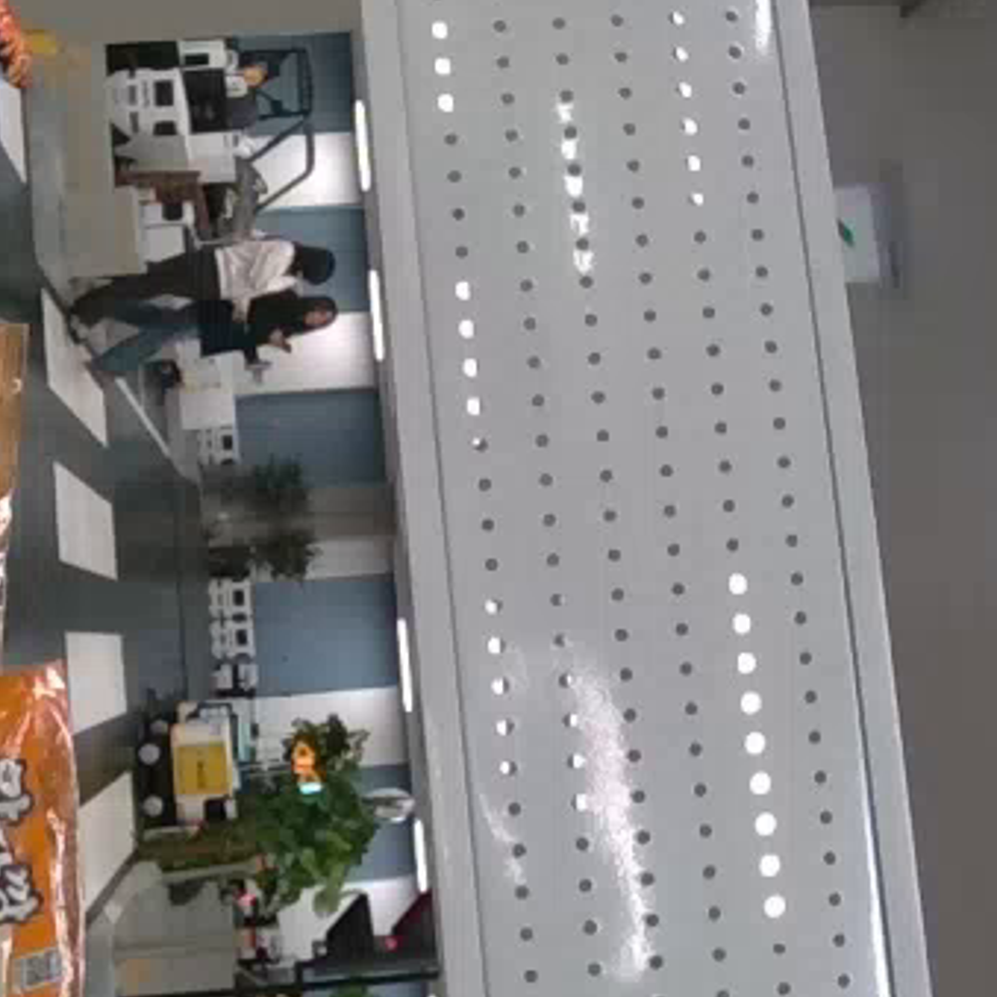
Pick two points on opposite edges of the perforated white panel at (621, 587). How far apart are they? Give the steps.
Physical size ~ 19.6 cm
Edges: (402, 609), (882, 562)
Apparent size = sqrt((882 - 402)**2 + (609 - 562)**2) = 482 px
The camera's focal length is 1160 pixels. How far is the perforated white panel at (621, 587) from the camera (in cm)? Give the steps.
Depth = focal length * physical size / apparent size = 1160 * 19.6 / 482 = 47.2 cm
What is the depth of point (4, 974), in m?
0.399
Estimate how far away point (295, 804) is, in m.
7.834
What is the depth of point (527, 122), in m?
0.474
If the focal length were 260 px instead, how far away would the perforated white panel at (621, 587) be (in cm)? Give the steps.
Depth = focal length * physical size / apparent size = 260 * 19.6 / 482 = 10.6 cm
